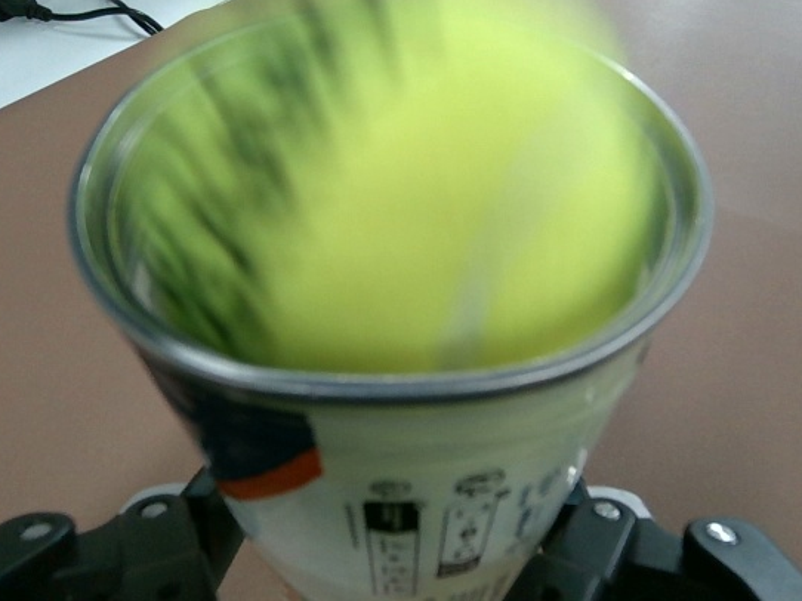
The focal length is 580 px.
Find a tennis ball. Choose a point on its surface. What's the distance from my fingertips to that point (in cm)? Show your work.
Where the fingertips would meet: pixel (396, 469), depth ≈ 16.4 cm
Tennis ball: pixel (400, 178), depth ≈ 12.5 cm
Ahead = object depth - fingertip depth = 12.5 - 16.4 = -3.9 cm
Right of the fingertips ≈ 0.3 cm
Down from the fingertips ≈ -7.8 cm
Total distance = √(ahead² + right² + down²) = √((-3.9)² + 0.3² + (-7.8)²) = 8.7 cm
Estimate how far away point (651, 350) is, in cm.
30.8
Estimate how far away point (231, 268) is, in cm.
11.7
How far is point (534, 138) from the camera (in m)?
0.12
